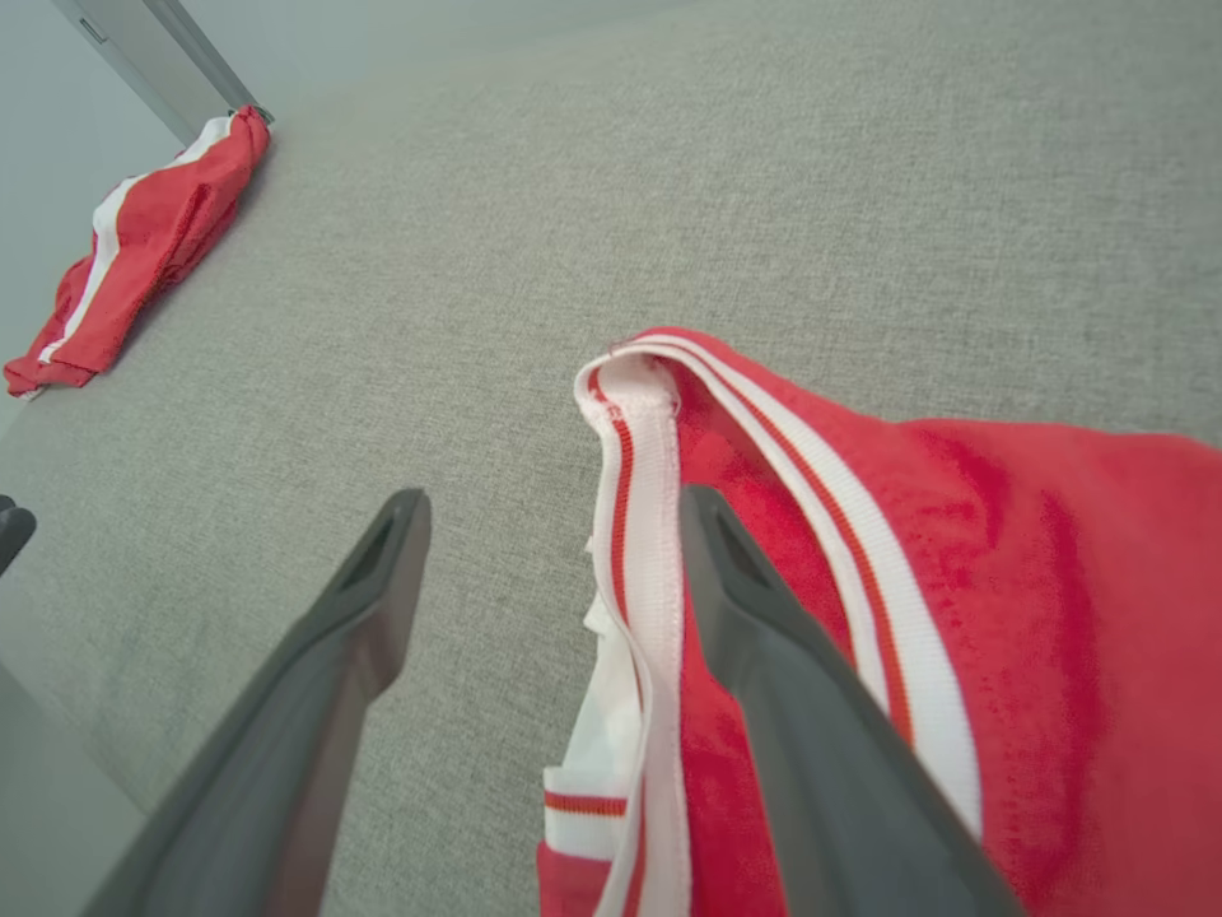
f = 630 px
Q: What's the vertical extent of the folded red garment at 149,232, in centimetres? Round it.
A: 4 centimeters
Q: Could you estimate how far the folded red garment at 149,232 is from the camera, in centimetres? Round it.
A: 44 centimeters
